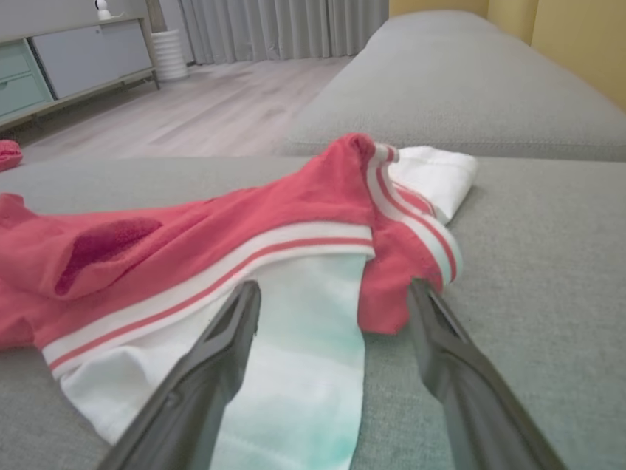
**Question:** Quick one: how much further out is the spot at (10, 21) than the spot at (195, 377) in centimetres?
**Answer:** 210 cm.

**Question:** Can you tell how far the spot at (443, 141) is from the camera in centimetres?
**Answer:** 50 cm.

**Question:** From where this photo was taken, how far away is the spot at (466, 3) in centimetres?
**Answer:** 224 cm.

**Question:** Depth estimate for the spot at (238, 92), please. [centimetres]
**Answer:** 251 cm.

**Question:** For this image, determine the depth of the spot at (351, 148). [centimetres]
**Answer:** 18 cm.

